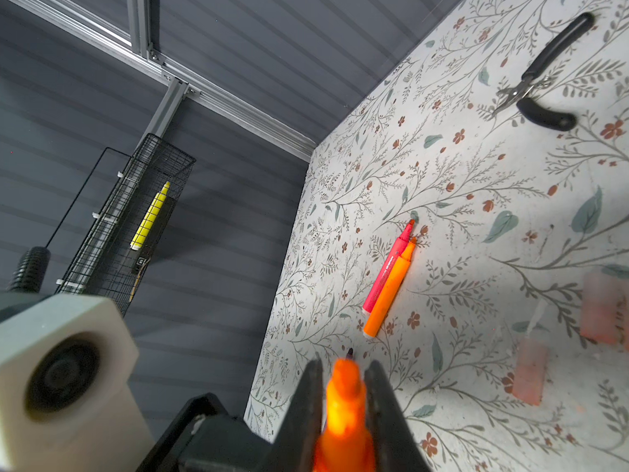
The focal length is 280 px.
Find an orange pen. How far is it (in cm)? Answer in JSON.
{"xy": [399, 270], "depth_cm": 31.7}
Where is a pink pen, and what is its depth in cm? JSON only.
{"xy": [402, 240], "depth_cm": 32.7}
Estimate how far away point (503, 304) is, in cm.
21.7
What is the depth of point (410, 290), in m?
0.306
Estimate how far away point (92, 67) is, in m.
0.618
